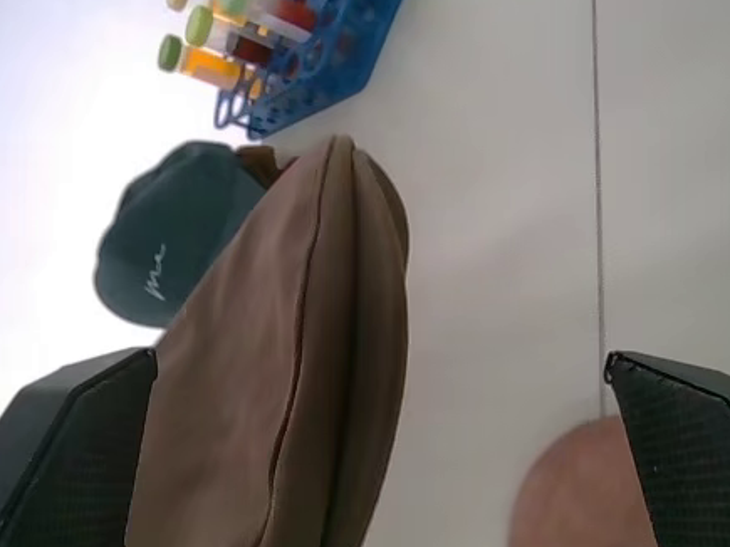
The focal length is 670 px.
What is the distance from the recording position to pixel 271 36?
1.935ft

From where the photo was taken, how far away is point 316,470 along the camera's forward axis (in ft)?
0.355

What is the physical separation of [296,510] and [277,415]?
0.056ft

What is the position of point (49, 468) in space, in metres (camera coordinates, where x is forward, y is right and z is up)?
(0.062, -0.031, -0.019)

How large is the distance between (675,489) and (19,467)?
0.079 meters

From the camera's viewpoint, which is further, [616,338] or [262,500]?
[616,338]

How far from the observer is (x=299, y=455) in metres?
0.108

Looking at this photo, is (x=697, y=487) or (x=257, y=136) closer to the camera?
(x=697, y=487)

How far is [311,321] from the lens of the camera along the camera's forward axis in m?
0.118

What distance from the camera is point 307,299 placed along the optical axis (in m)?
0.120

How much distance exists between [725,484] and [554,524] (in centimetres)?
27.1

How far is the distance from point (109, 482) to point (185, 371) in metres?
0.081

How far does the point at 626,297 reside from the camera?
1.079 ft

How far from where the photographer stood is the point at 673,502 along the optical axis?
0.087 m

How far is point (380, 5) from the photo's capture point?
548mm

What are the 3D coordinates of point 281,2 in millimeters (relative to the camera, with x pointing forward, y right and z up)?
(552, -70, 222)

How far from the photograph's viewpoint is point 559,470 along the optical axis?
32.8cm

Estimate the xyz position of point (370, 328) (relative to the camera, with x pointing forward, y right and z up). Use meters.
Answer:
(0.121, 0.001, -0.010)

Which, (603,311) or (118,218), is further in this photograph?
(118,218)

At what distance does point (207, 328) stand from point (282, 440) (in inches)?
2.31

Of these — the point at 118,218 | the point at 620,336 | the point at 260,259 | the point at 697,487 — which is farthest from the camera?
the point at 118,218

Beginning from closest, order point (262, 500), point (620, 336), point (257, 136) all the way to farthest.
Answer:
point (262, 500)
point (620, 336)
point (257, 136)

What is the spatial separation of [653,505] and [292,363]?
0.060 metres
